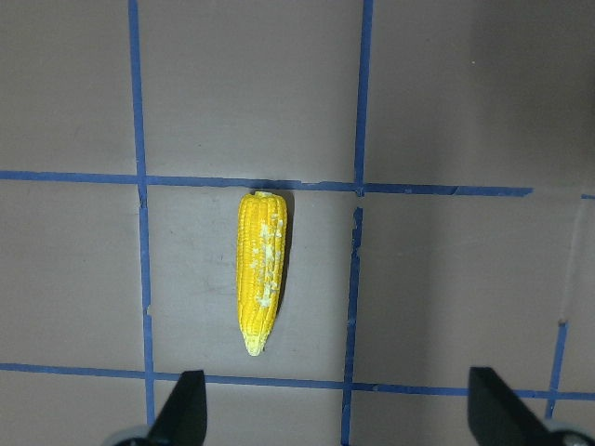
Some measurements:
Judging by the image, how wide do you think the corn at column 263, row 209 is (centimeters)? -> 4.7 centimeters
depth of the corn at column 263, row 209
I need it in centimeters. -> 43.3 centimeters
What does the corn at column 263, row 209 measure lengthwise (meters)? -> 0.182 meters
